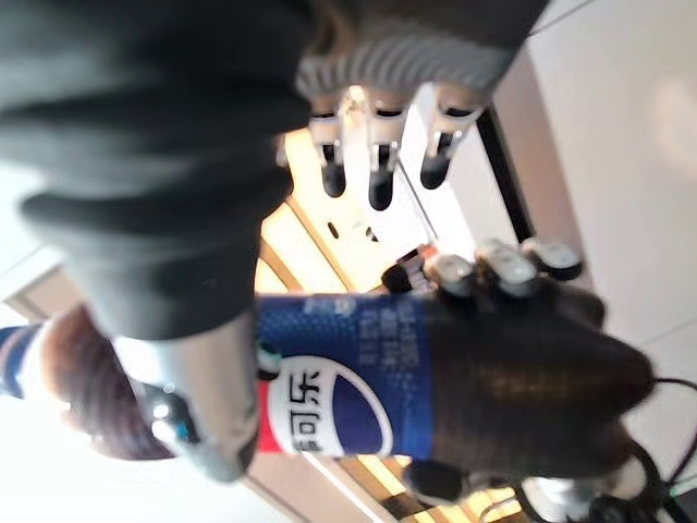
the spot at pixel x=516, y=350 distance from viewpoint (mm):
121
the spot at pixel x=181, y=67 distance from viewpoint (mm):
42
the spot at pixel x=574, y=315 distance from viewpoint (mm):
128
